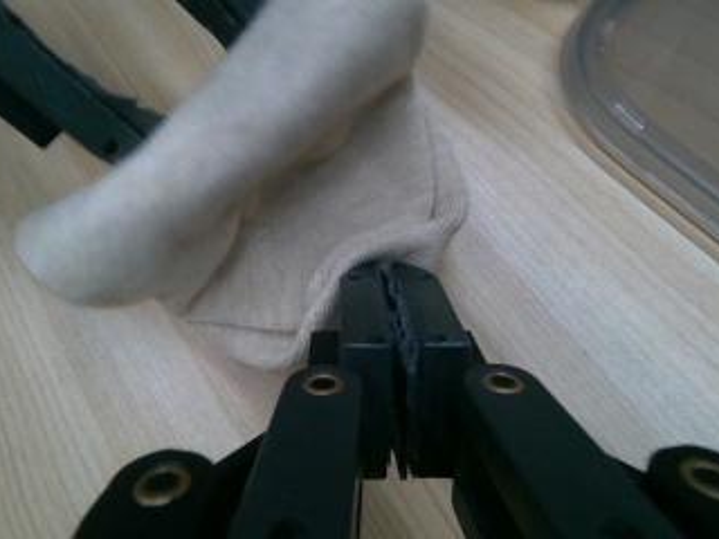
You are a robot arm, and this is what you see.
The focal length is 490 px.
From the camera's viewpoint, the closer of the surface at (565, 306) and the surface at (135, 227) is the surface at (135, 227).
From the camera's viewpoint, the closer of the surface at (641, 407) and the surface at (560, 176) is the surface at (641, 407).
From where the picture was taken, the surface at (106, 313) is about 5.0 inches away.
Relative to the camera, the surface at (643, 369) sits at a depth of 4.4 inches.
A straight line from the surface at (641, 407) to the surface at (560, 176) would be 2.3 inches long.
From the viewpoint of this photo, the surface at (234, 394) is 4.6 inches away.
The vector from the surface at (234, 394) to the surface at (106, 313) has a length of 1.7 inches.
